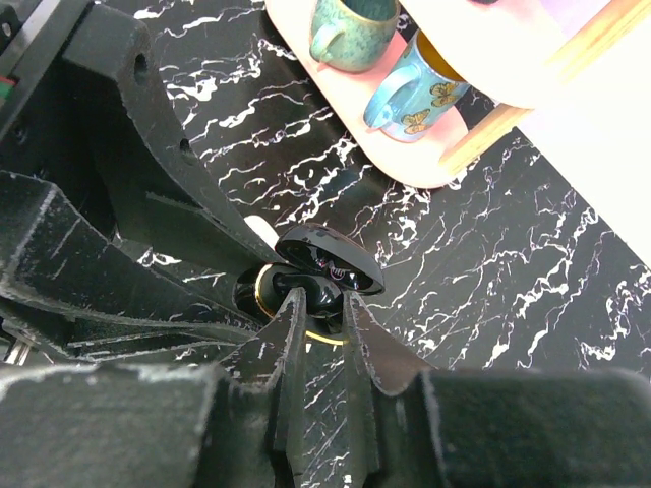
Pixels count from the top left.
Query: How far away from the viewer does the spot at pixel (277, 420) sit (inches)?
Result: 2.5 in
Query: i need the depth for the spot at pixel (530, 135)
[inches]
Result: 26.2 in
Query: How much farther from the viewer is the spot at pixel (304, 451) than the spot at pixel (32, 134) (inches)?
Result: 11.4 in
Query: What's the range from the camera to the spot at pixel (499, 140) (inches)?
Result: 25.1 in
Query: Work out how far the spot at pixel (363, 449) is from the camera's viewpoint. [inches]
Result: 2.8 in
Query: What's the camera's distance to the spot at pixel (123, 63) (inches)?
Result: 3.6 in
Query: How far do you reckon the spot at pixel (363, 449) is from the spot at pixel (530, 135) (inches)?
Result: 28.3 in
